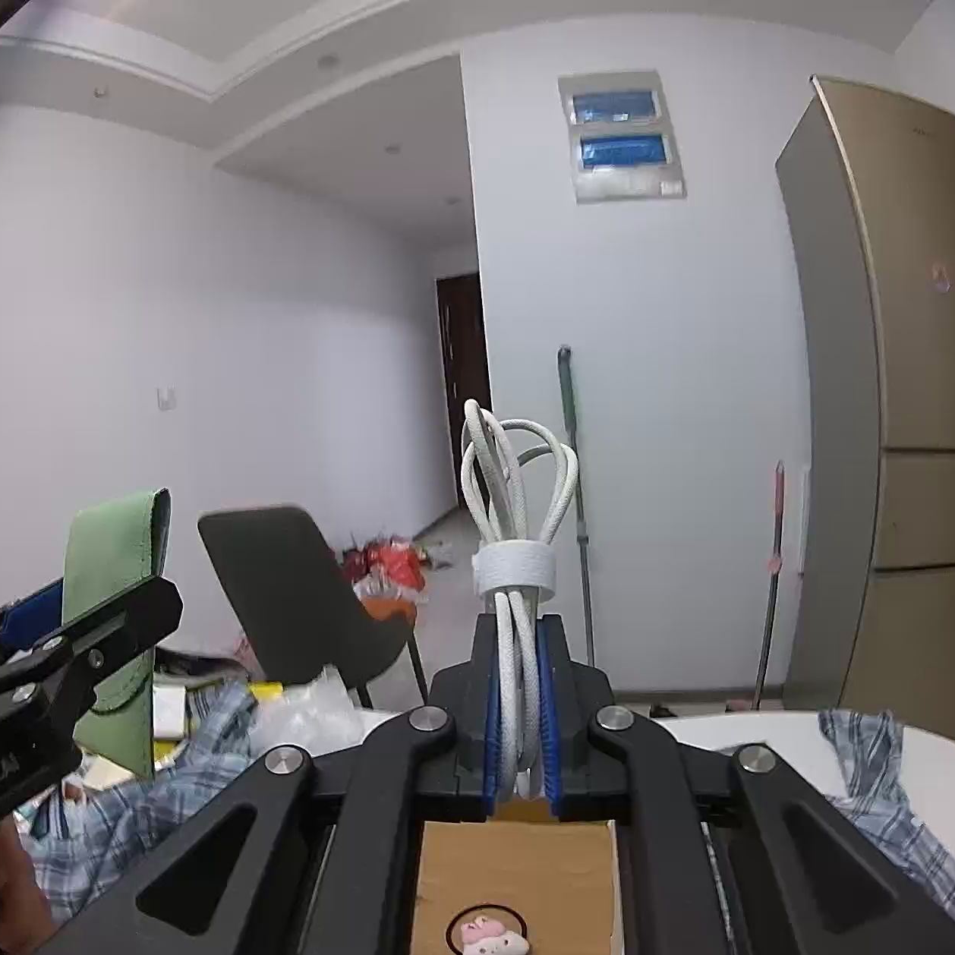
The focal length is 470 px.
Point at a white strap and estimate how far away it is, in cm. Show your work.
Position in the image: (514, 572)
Edge pixels: (474, 570), (555, 570)
Size in the image = 555 − 474 = 81 px
Physical size ≈ 2.1 cm
Distance from the camera = focal length × physical size / size in the image = 470 × 2.1 / 81 = 12.2 cm
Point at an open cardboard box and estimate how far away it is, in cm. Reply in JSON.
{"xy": [512, 874], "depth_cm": 28.4}
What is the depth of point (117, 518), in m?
0.116
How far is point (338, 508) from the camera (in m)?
2.624
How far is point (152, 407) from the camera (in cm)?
136.6
